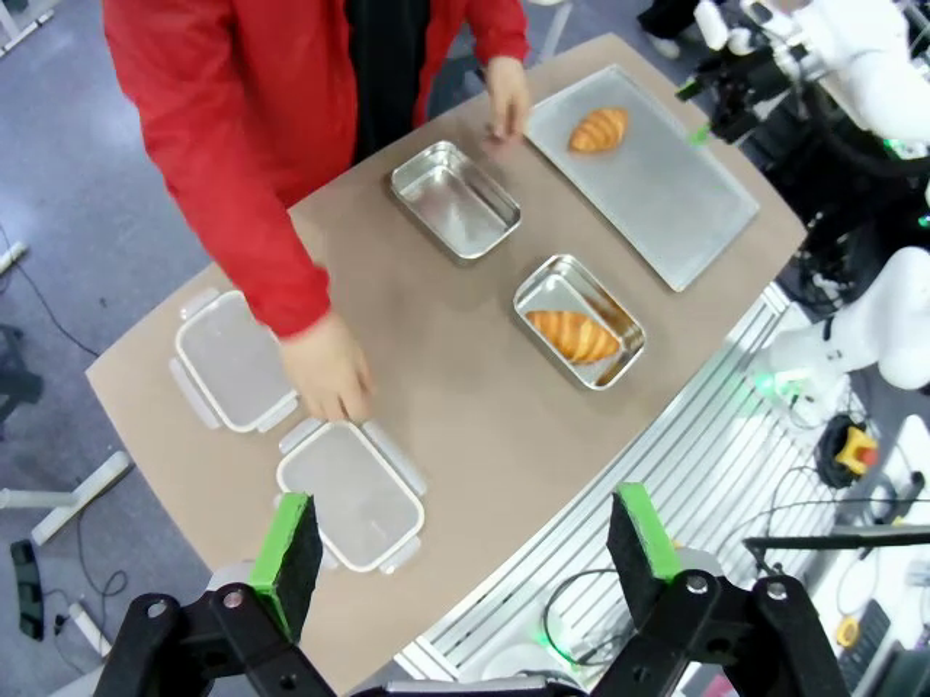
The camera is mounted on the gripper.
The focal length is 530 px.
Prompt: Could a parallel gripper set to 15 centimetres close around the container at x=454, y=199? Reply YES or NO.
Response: YES

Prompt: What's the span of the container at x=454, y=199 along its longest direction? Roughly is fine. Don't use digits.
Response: nineteen centimetres

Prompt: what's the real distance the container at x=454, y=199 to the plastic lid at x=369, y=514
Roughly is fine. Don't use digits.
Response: forty-eight centimetres

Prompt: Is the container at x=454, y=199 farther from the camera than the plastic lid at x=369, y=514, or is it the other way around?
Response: the container

